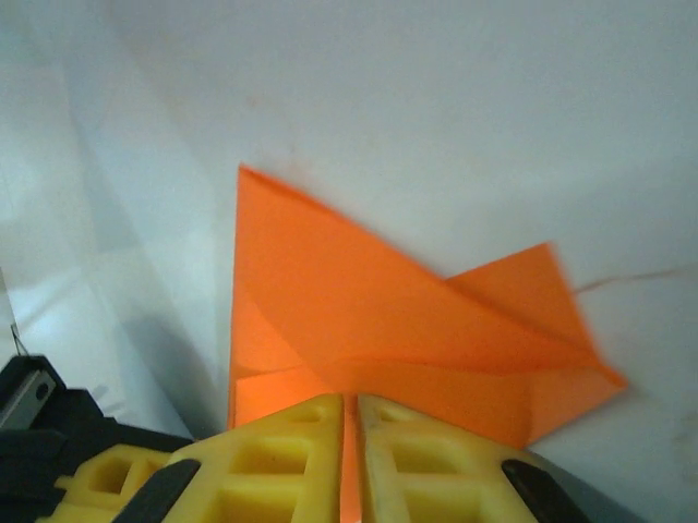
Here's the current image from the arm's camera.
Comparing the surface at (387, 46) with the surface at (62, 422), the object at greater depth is the surface at (62, 422).
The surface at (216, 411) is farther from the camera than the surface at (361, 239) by 7.1 centimetres.
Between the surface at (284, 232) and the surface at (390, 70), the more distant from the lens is the surface at (284, 232).
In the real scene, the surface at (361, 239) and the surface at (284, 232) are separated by 2.3 centimetres, point to point.
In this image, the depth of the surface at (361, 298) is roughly 8.6 centimetres.
